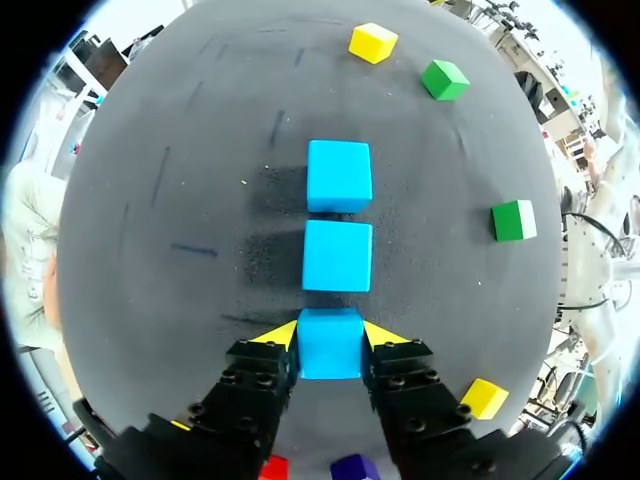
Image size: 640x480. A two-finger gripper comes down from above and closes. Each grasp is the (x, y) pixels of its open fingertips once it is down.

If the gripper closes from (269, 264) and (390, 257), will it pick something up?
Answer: Yes

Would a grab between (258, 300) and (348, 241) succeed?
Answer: No

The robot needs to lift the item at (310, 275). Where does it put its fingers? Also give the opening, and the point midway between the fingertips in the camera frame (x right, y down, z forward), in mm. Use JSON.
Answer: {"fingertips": [[282, 256], [378, 258]], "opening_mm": 52, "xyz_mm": [1, 7, 112]}

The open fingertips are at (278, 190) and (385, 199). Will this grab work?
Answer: Yes

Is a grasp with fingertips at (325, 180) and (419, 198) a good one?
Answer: No

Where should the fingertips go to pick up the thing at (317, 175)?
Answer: [[288, 183], [377, 186]]

